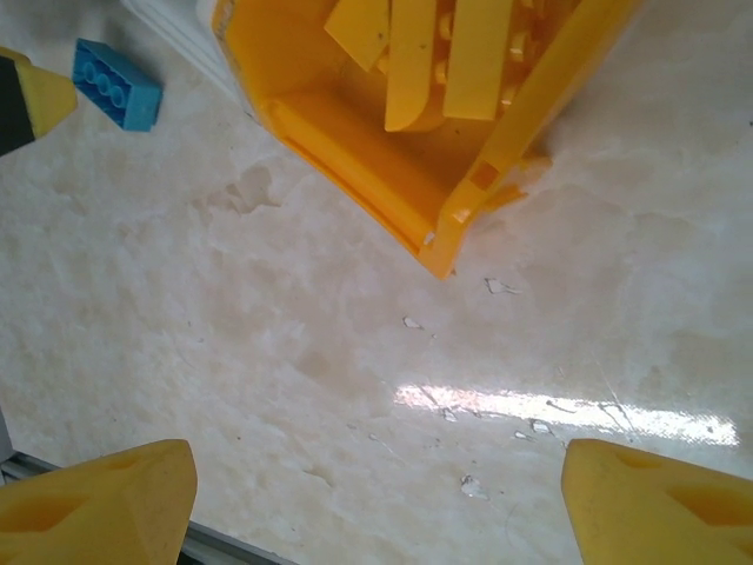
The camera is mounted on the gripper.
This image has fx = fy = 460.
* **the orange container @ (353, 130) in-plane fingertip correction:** Left: 1.1 cm / up: 4.5 cm
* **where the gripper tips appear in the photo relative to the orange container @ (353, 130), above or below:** Below
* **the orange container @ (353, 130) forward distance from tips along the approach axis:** 15.4 cm
